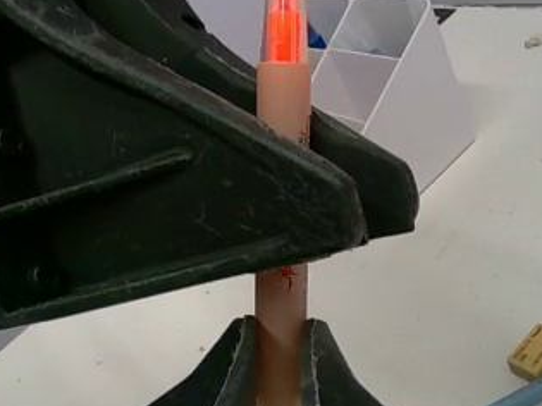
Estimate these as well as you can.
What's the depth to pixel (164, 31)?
16.4 centimeters
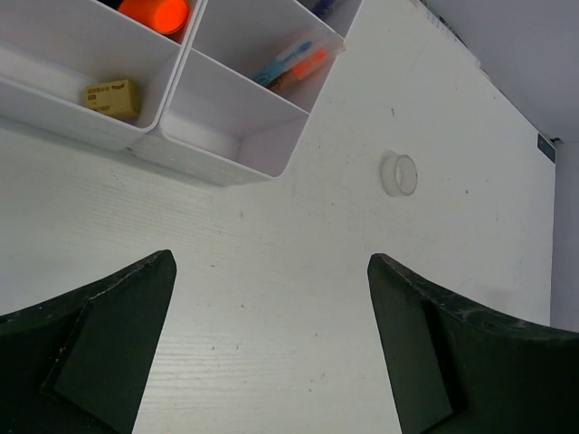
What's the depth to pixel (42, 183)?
23.1 centimeters
